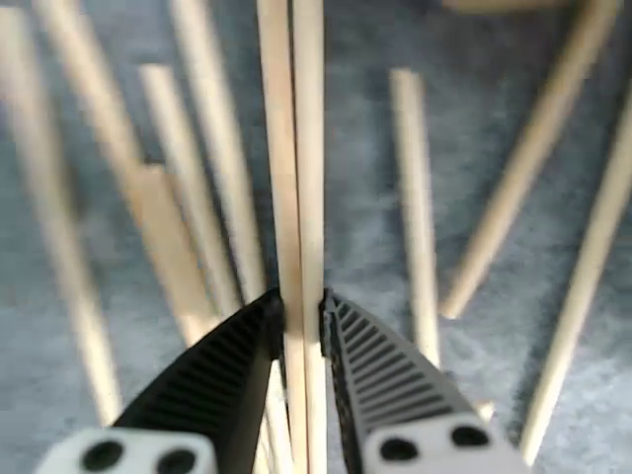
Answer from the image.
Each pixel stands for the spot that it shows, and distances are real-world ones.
Can you measure pixel (69,162) to pixel (410,229)? Tell me briefly.
=> The straight-line distance between pixel (69,162) and pixel (410,229) is 8.7 centimetres.
What's the distance to pixel (410,229) from the camera position? Tell me briefly.
=> The scene depth at pixel (410,229) is 11.6 centimetres.
Could you work out the distance between pixel (583,301) and pixel (622,375)? Tell me briefly.
=> Going straight from pixel (583,301) to pixel (622,375) covers 3.4 centimetres.
